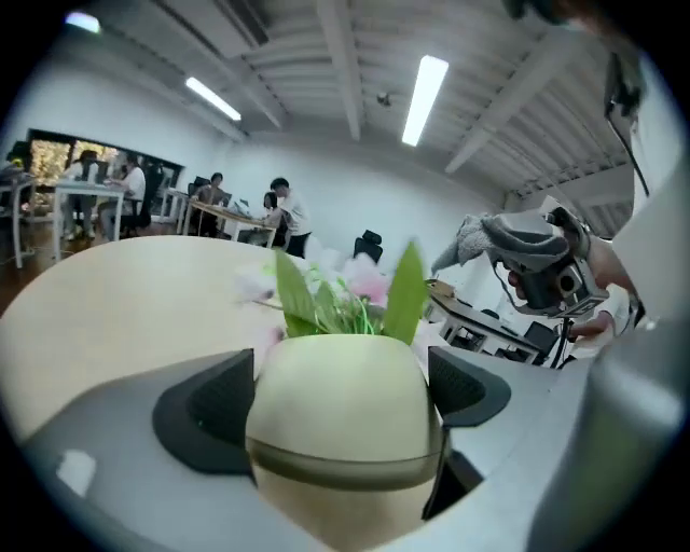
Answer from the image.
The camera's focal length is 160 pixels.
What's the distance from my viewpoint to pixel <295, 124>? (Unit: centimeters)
264.2 cm
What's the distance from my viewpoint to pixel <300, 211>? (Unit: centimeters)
208.0 cm
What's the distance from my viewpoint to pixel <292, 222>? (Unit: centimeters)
210.4 cm
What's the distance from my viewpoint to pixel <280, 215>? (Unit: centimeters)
210.8 cm
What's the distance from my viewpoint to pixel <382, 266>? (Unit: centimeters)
296.3 cm
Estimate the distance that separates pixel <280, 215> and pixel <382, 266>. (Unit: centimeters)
192.9 cm
